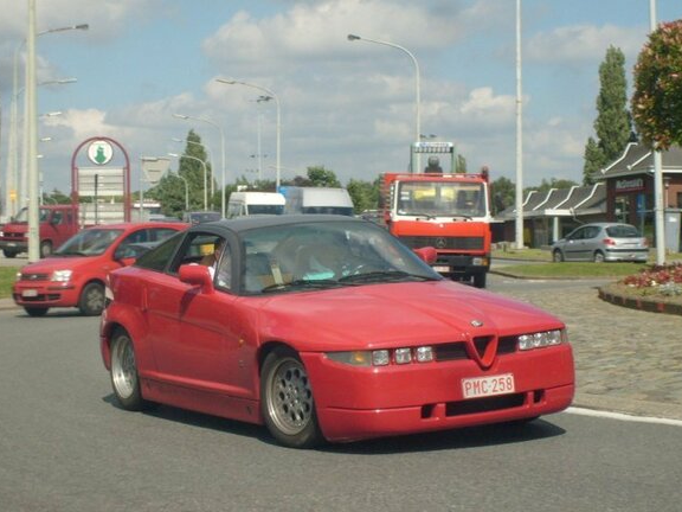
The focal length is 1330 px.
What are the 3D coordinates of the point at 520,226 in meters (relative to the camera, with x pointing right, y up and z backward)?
(8.46, 1.37, -62.64)

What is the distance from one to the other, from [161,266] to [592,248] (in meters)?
36.8

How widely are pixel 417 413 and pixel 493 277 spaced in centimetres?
2838

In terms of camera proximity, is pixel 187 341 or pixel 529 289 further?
pixel 529 289

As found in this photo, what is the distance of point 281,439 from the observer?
8.24 meters

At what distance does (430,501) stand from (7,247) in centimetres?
4965

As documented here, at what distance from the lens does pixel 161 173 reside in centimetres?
5824

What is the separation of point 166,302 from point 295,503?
340 centimetres

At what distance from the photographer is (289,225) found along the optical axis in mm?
9377

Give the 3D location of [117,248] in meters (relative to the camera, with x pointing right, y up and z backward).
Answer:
(-3.93, 0.14, -23.45)

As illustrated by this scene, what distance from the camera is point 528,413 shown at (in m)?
8.08

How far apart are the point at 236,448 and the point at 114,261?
15.4 meters

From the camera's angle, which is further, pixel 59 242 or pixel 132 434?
pixel 59 242

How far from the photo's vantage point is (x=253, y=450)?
8.18 meters

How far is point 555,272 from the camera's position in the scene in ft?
117

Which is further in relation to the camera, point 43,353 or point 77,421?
point 43,353

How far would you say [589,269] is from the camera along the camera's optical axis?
36.2 meters

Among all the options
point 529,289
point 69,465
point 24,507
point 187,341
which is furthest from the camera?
point 529,289

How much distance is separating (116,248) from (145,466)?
15978 millimetres

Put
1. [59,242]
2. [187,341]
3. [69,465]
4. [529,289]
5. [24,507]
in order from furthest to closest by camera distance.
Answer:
[59,242] > [529,289] > [187,341] > [69,465] > [24,507]

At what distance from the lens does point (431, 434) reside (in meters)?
8.62

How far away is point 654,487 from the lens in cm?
678

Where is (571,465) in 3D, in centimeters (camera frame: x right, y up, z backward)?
(129, -117, -746)
